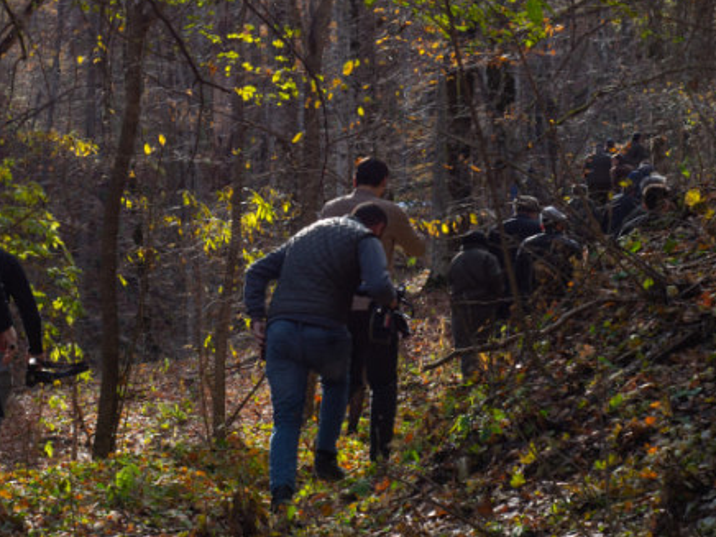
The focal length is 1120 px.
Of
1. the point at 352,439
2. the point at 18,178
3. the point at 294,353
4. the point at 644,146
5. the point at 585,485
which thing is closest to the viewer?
the point at 585,485

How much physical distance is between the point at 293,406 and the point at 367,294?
2.70ft

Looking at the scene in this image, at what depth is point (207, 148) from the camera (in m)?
22.9

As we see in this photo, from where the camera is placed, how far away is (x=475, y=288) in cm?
1042

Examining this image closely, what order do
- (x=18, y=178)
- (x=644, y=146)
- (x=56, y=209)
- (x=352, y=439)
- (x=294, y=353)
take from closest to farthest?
1. (x=294, y=353)
2. (x=352, y=439)
3. (x=644, y=146)
4. (x=18, y=178)
5. (x=56, y=209)

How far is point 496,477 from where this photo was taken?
21.9ft

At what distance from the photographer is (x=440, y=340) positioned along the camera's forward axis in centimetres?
1663

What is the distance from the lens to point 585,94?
2847 centimetres

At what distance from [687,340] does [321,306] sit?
2330 millimetres

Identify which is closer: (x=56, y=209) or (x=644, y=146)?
(x=644, y=146)

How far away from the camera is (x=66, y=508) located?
7424 mm

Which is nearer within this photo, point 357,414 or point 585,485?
point 585,485

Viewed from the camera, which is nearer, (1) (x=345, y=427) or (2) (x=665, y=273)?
(2) (x=665, y=273)

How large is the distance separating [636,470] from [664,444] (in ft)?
0.97

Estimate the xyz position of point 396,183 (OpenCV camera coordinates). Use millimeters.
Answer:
(791, -1767, 23349)

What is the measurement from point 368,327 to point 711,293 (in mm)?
2338

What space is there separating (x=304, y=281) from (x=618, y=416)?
2.00 metres

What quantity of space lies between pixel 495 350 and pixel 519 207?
126 inches

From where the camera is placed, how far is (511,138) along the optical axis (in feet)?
62.1

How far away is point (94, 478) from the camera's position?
348 inches

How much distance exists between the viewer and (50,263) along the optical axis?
17089mm

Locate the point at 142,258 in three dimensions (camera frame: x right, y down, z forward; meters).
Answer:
(-2.27, -0.10, 11.73)

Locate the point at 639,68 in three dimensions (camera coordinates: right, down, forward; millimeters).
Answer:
(5490, -3923, 22369)
